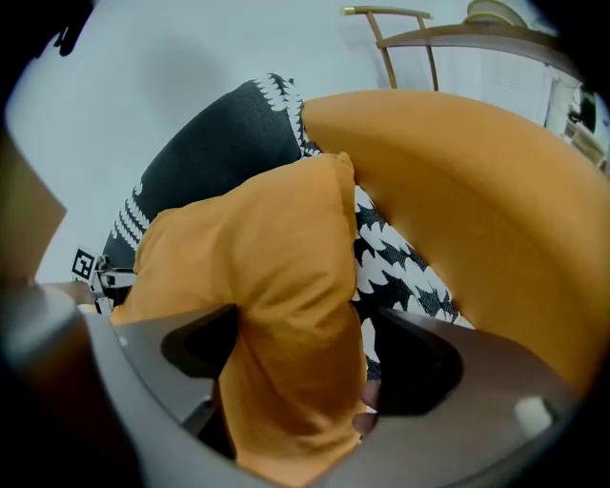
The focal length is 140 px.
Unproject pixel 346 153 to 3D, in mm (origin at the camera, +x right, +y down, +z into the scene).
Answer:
(55, -115, 175)

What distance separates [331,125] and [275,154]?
0.568ft

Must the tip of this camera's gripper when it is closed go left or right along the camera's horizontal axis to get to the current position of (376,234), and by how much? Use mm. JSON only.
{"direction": "right", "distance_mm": 92}

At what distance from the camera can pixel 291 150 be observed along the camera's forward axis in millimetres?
310

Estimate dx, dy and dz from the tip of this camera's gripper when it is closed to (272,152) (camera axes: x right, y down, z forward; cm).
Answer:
(-7.3, -25.5, 20.1)

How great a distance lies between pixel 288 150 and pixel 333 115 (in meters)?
0.17

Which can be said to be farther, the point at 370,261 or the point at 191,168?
the point at 191,168

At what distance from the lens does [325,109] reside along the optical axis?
176mm

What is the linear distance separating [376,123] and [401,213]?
0.10 meters

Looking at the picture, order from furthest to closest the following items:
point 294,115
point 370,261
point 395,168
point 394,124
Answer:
point 294,115 > point 370,261 > point 395,168 > point 394,124

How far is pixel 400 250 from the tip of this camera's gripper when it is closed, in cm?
12.8

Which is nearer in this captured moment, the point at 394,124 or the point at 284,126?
the point at 394,124

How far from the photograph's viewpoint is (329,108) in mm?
165

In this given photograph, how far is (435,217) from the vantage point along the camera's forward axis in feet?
0.31

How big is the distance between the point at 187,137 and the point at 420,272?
520mm

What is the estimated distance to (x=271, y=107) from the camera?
257 mm

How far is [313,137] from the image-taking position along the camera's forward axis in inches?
10.11

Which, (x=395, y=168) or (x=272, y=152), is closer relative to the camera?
(x=395, y=168)

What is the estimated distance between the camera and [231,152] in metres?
0.29

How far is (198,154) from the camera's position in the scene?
0.28 m

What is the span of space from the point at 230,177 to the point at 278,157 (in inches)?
5.09

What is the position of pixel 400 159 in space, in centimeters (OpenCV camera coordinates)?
(8.0, -6.7, 10.0)

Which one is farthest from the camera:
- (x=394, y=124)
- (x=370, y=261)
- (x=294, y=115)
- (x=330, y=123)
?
(x=294, y=115)

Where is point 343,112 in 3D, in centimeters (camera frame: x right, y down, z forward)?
(4.7, -15.7, 14.3)

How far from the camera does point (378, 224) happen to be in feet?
0.56

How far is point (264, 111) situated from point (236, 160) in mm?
133
